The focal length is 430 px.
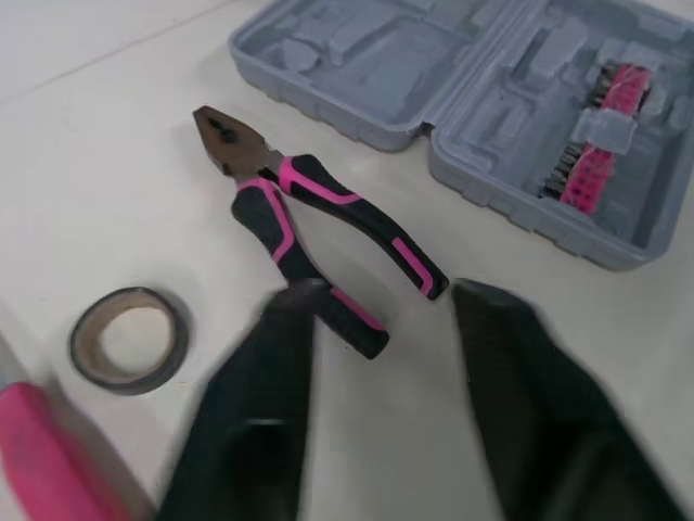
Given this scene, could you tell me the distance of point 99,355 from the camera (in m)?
0.168

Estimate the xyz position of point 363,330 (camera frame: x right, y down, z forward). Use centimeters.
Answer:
(0.7, 2.8, 16.6)

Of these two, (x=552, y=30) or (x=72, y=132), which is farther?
(x=552, y=30)

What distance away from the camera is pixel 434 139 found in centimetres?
21.4

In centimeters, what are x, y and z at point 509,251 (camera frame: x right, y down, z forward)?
(7.7, -0.4, 19.9)

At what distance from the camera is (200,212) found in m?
0.204

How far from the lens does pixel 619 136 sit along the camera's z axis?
22.3 cm

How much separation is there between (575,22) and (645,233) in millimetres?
174

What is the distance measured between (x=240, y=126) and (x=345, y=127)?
55 mm

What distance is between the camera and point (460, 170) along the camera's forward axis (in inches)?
8.06

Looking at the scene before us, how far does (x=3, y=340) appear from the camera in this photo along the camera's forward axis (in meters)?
0.170

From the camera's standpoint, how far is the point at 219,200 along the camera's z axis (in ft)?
0.681

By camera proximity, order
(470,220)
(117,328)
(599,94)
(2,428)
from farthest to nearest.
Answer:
1. (599,94)
2. (470,220)
3. (117,328)
4. (2,428)

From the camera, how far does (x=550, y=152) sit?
0.221 metres

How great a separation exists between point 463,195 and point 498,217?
2.0cm

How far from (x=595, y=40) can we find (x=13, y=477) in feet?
1.256

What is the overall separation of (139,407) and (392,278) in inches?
4.50

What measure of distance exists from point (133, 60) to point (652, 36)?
0.337 metres

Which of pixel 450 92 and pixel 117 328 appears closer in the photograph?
pixel 117 328

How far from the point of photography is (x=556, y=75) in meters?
0.259

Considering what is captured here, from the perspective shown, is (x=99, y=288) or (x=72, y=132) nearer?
(x=99, y=288)

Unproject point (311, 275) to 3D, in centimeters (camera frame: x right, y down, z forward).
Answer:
(-1.4, 0.6, 17.7)

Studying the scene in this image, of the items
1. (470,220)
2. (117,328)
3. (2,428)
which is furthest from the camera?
(470,220)
